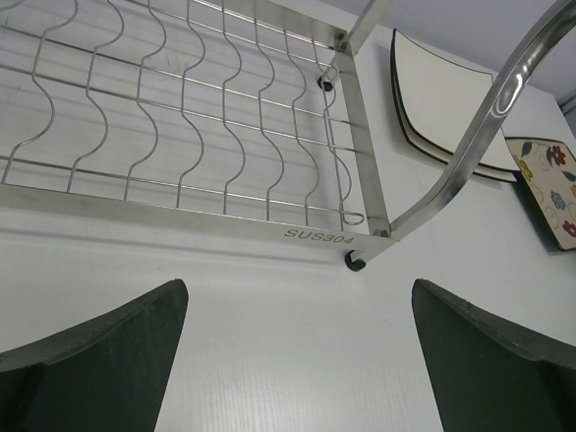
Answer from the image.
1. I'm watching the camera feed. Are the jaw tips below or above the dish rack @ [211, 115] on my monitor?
Below
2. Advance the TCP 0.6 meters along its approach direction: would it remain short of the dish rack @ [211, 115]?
No
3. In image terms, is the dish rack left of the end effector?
Yes
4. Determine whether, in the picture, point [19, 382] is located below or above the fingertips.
Below
